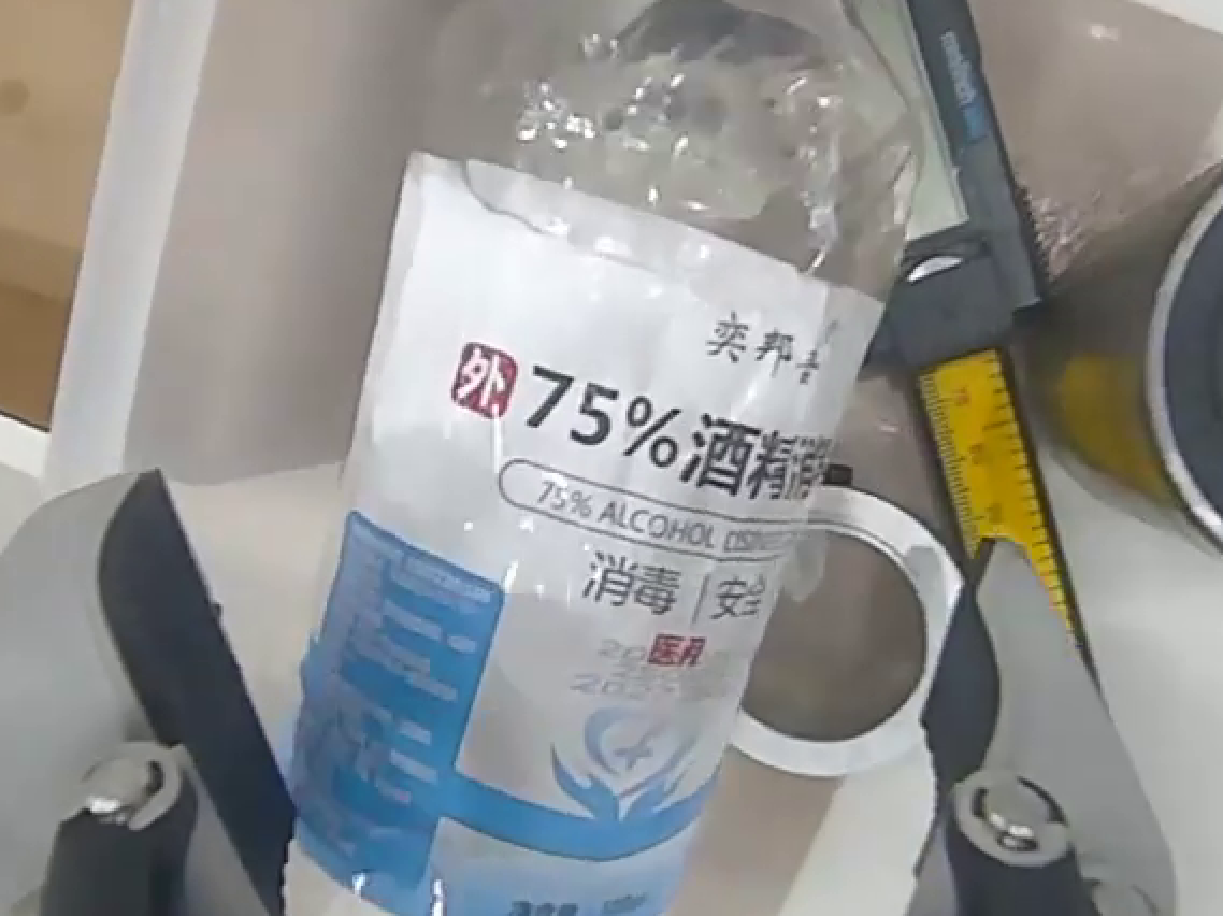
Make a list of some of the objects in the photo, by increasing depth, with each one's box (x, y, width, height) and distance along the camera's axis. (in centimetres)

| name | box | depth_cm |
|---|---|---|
| yellow tape measure | [916, 350, 172, 304] | 16.5 |
| white ring | [731, 484, 232, 294] | 17.6 |

